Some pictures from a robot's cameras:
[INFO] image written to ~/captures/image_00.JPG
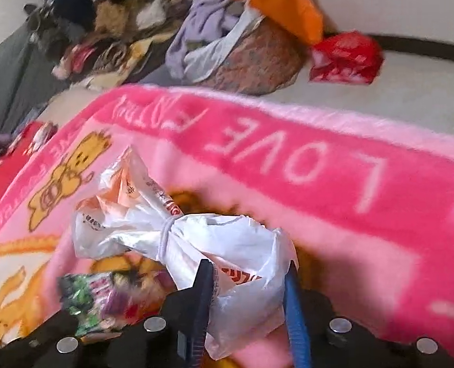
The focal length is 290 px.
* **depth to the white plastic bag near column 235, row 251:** 12 centimeters
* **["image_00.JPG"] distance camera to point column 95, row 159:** 42 centimeters
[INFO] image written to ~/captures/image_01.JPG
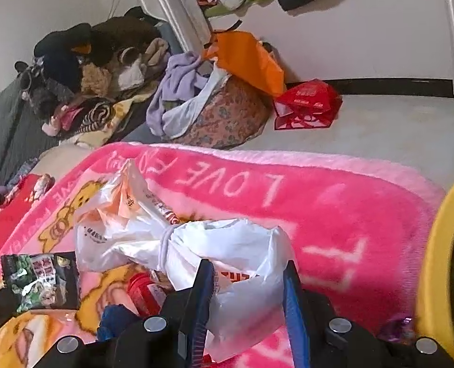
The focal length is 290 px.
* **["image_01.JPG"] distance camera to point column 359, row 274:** 20 centimeters
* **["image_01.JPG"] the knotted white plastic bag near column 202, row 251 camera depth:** 13 centimeters
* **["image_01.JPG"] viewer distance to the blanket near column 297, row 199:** 29 centimeters
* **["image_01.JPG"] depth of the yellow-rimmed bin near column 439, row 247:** 14 centimeters
